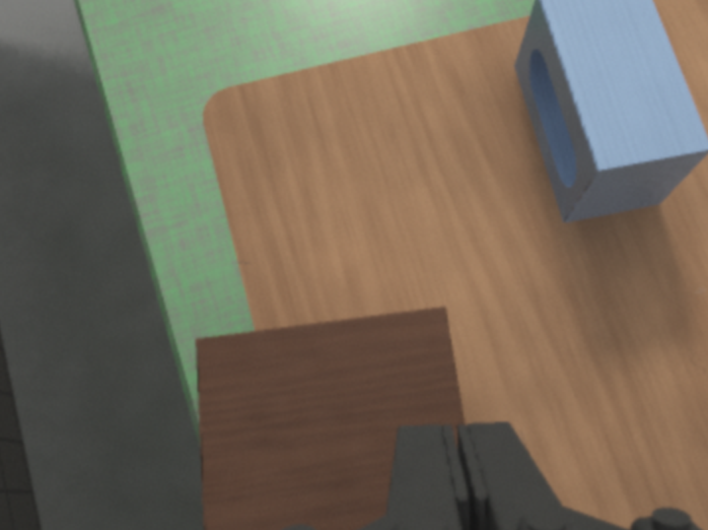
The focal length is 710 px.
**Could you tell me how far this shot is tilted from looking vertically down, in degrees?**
18 deg

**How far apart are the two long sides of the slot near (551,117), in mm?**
19 mm

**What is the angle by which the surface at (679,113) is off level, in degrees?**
0 deg

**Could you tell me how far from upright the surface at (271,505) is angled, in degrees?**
90 deg

